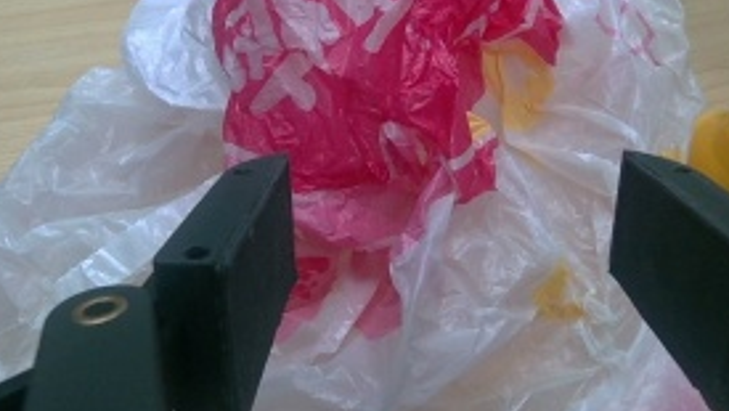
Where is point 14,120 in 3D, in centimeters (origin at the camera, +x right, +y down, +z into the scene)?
(-15.0, -3.7, 25.1)

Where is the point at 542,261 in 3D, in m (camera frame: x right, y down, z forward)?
(0.045, 0.014, 0.144)

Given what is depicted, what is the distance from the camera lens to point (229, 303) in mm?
71

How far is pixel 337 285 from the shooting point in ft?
0.53

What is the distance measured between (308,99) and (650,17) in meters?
0.12

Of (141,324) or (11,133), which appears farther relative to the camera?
(11,133)

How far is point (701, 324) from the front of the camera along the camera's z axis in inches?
2.98

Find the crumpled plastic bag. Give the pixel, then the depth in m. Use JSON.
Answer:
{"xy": [364, 173], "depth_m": 0.148}

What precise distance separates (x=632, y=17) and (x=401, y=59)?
0.10 meters

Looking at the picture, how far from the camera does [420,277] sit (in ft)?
0.42

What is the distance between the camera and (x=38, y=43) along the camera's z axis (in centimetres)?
28.6

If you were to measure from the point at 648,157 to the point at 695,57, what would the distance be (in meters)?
0.28

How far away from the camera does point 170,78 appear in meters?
0.17

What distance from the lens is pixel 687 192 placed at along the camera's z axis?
0.267 ft

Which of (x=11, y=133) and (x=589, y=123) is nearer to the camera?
(x=589, y=123)

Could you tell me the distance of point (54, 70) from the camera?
0.898ft

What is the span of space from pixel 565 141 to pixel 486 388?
0.242ft

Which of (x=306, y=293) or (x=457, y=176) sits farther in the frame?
(x=306, y=293)
